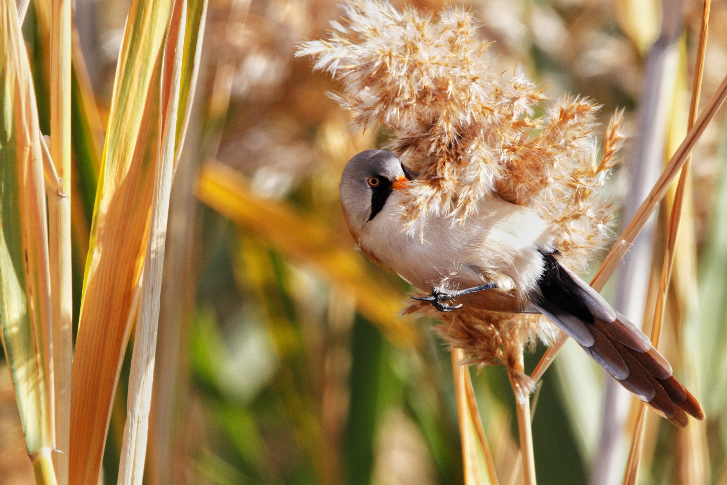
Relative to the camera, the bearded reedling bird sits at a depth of 23.6 cm.
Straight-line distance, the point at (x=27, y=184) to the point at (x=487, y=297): 14.4 cm.
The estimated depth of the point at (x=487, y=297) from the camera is 24.0 cm.
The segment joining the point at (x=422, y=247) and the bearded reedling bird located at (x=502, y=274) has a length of 2.8 cm.
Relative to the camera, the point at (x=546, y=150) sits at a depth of 22.2 cm.
